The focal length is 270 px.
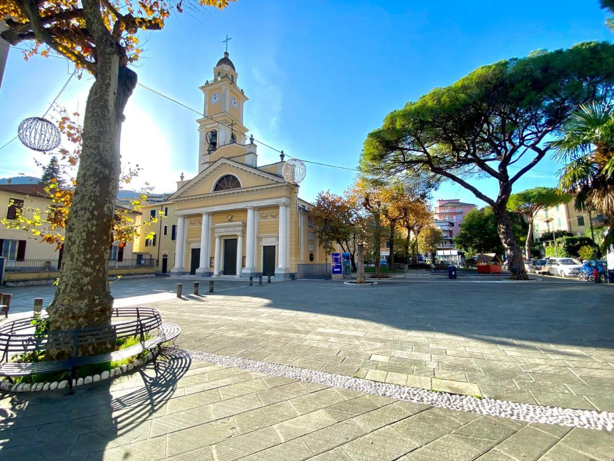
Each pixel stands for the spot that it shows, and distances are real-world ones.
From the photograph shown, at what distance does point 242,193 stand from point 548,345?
2210cm

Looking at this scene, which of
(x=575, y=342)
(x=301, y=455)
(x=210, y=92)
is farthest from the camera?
(x=210, y=92)

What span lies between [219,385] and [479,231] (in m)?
41.5

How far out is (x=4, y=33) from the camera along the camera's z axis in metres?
4.33

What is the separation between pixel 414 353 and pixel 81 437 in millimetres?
4019

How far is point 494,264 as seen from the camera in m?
24.5

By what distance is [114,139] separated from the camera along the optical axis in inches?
163

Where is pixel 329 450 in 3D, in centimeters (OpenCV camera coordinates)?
(16, 162, 197)

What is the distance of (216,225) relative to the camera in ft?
81.5

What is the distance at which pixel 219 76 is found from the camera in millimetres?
29156

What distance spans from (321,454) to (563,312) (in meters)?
8.26

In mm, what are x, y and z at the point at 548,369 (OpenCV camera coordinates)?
(3108, 1779, 3434)

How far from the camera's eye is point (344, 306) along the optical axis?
27.6 feet

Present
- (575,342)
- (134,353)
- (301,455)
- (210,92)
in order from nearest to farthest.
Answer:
(301,455)
(134,353)
(575,342)
(210,92)

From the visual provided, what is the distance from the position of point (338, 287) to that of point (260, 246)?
34.9 ft

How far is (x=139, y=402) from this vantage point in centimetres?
272

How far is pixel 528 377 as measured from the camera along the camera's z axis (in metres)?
3.19

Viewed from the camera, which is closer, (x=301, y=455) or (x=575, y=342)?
(x=301, y=455)

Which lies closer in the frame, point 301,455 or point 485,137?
point 301,455

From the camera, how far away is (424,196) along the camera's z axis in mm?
21406

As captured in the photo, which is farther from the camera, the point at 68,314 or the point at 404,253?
the point at 404,253

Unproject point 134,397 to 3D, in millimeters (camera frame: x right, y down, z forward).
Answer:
(-1830, 1771, 2840)

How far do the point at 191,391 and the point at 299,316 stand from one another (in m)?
4.15
